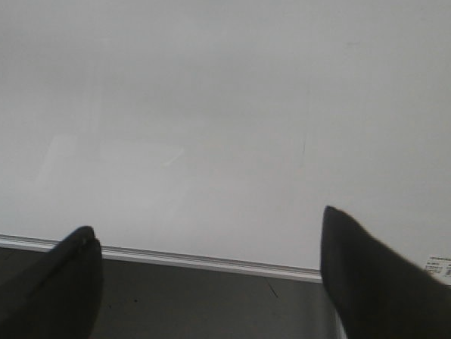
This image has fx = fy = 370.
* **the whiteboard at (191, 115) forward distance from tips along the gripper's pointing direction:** 0.221 metres
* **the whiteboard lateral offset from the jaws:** left by 0.019 metres
